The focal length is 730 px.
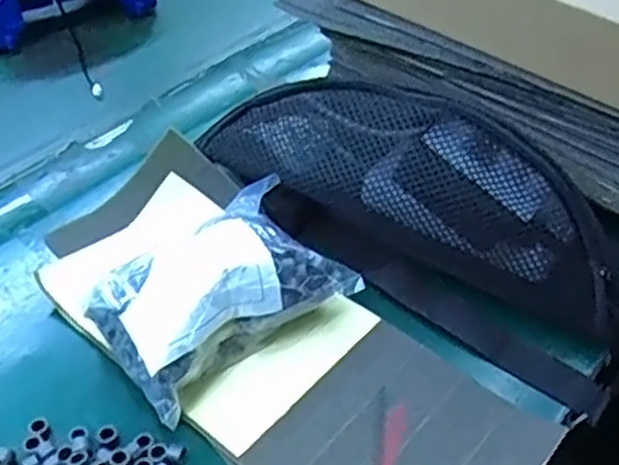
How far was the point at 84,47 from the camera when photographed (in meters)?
0.662

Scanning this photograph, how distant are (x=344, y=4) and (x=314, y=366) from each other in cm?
27.6

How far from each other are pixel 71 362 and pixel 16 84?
30.4cm

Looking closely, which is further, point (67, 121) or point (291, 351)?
point (67, 121)

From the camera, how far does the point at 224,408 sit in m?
0.396

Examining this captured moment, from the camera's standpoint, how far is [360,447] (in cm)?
37.5

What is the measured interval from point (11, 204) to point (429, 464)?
1.084 ft

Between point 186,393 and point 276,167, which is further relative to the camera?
point 276,167

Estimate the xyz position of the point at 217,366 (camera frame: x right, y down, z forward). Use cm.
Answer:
(-5.1, 7.5, 41.1)

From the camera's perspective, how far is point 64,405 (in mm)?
397

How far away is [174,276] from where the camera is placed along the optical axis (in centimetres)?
39.6

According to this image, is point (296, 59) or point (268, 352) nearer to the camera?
point (268, 352)

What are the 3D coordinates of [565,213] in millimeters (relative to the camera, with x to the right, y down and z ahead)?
(148, -11, 417)

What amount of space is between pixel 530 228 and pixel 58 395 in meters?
0.279

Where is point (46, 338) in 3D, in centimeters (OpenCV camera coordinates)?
(-15.3, 6.2, 43.4)

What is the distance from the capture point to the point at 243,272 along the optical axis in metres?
0.396

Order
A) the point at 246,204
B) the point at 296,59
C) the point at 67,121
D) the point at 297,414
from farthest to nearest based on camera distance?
the point at 296,59
the point at 67,121
the point at 246,204
the point at 297,414

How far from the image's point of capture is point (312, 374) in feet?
1.334

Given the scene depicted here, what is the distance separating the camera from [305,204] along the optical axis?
46.9 centimetres

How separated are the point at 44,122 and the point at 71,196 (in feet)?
0.308

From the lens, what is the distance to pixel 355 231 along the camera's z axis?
0.464 metres

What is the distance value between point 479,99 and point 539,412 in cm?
22.3

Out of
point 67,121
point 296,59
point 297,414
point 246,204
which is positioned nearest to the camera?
point 297,414
